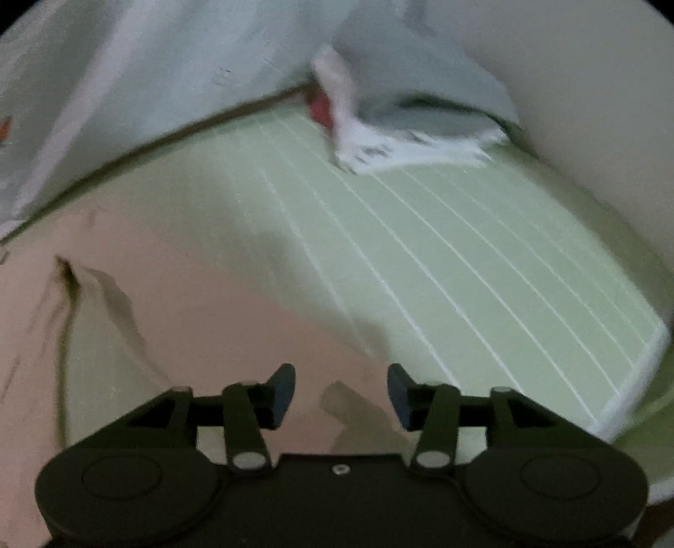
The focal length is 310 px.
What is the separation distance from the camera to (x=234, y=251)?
10.35 inches

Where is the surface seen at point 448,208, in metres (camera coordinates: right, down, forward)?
(0.106, -0.085, 0.295)

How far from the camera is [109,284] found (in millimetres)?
244

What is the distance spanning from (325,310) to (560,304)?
0.629 feet

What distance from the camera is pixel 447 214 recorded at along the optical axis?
0.947ft

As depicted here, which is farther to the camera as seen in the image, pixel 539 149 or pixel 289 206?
pixel 539 149

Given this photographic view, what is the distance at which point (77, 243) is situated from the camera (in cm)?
29.7

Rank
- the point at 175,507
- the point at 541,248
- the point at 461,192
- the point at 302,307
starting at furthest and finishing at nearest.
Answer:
the point at 461,192 → the point at 541,248 → the point at 302,307 → the point at 175,507

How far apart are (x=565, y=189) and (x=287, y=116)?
46.7 centimetres

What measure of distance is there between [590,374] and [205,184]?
1.451ft

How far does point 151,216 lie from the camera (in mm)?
313

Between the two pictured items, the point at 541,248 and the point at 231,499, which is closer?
the point at 231,499

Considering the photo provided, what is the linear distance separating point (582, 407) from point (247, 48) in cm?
60.2

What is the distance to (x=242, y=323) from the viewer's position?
21.4 centimetres

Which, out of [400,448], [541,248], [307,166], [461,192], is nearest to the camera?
[400,448]

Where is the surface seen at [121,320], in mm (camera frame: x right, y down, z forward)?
(-188, 23, 217)

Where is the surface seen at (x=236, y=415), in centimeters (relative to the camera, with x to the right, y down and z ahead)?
(-2.7, 3.1, 7.3)

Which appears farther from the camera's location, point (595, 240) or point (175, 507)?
point (595, 240)

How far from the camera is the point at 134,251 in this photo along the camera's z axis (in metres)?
0.27

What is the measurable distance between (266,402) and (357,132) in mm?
308

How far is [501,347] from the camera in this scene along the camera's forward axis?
19.4cm

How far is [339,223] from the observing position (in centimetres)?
28.1

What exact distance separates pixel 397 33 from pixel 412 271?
32.9 centimetres
